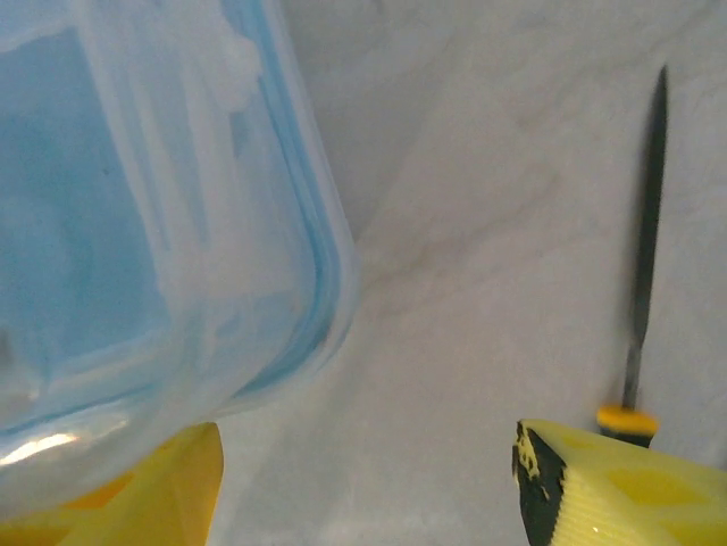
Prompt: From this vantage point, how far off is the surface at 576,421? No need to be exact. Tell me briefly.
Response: Around 16 centimetres.

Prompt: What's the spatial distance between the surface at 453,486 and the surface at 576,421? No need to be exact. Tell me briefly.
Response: Close to 5 centimetres.

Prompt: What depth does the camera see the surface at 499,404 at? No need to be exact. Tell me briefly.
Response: I'd estimate 16 centimetres.

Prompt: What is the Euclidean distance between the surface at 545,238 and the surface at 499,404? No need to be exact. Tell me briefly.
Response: It comes to 6 centimetres.

